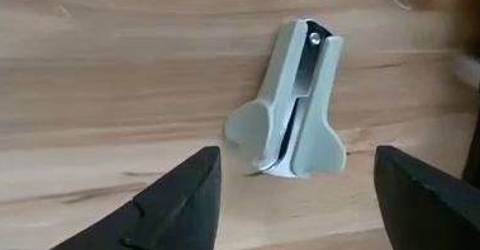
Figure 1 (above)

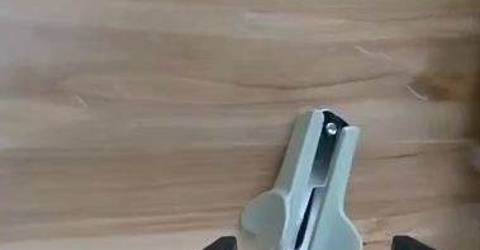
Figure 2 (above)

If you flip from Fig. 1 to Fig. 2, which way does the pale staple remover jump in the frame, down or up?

Down.

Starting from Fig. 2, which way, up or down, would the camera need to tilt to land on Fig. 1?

Down.

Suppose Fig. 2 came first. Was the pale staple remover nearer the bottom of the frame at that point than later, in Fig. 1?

Yes.

